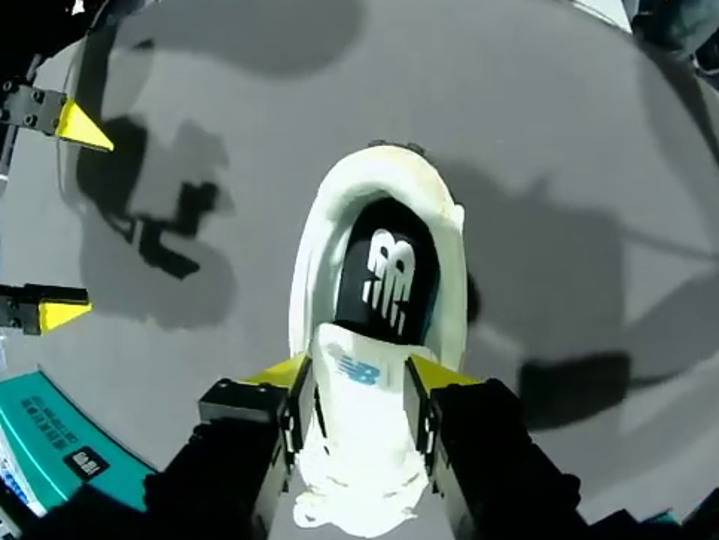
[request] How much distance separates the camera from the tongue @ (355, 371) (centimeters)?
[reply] Looks like 13.9 centimeters.
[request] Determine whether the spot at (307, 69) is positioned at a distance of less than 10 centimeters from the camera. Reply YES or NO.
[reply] NO
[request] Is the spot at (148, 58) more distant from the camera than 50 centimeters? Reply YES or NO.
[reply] NO
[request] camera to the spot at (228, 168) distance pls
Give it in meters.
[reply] That's 0.238 meters.
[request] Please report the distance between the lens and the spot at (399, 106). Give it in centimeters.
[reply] About 21.3 centimeters.
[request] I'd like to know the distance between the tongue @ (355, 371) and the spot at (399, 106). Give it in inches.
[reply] My estimate is 7.4 inches.
